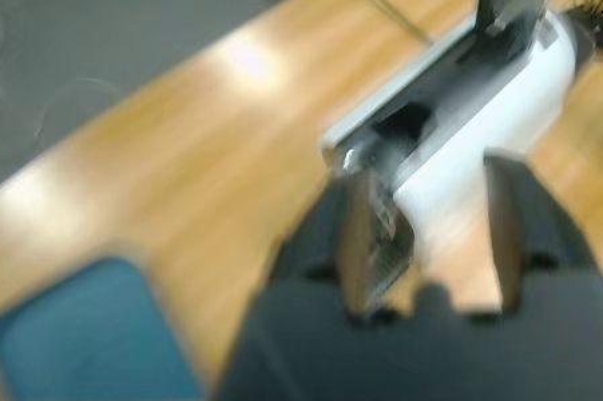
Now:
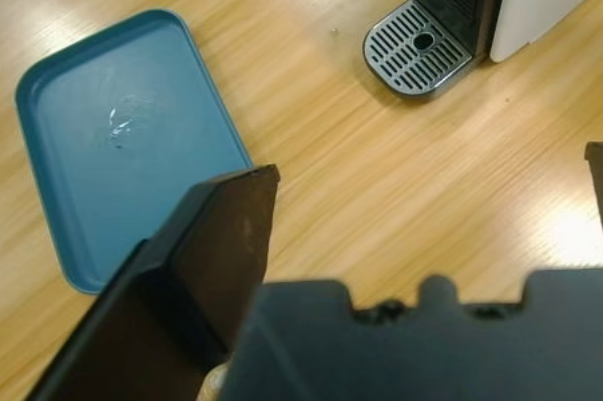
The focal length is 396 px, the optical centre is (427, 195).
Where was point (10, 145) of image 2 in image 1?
out of view
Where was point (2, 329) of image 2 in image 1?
out of view
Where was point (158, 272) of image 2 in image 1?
on the gripper
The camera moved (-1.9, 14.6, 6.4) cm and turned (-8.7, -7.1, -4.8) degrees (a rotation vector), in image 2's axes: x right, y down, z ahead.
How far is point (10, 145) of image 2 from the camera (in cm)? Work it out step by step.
Match in image 1: out of view, so can't triangulate
Depth by eye ≈ 35.5 cm
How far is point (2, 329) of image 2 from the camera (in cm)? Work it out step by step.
Match in image 1: out of view, so can't triangulate
Depth by eye ≈ 31.5 cm
